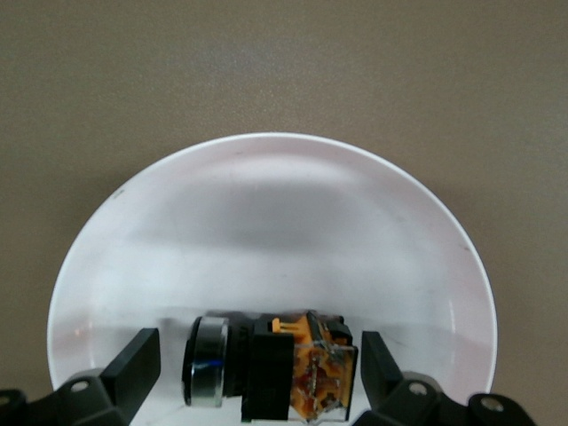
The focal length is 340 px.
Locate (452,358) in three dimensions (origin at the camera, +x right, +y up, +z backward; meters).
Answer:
(0.076, -0.066, -0.156)

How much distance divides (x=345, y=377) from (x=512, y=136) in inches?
4.94

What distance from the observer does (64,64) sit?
14.0 cm

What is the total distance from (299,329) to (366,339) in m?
0.028

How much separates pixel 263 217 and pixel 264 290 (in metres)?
0.034

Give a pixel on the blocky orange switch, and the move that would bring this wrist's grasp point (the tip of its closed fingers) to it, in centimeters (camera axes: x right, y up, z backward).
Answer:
[271, 374], offset (0.5, -0.2, 3.2)

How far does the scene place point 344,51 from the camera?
142 millimetres

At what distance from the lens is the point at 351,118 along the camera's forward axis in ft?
0.481

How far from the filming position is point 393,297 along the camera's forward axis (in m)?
0.158

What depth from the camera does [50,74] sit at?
14.1 cm

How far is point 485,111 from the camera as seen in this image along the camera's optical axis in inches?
5.81

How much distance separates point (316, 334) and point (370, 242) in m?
0.046

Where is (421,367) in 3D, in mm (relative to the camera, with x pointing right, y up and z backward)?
(64, -73, -162)

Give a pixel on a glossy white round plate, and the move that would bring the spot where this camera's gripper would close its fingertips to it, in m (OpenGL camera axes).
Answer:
(267, 221), offset (0.003, 0.057, 0.014)

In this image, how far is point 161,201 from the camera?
0.464ft

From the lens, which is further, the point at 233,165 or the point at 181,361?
the point at 181,361

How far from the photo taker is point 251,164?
0.461 ft
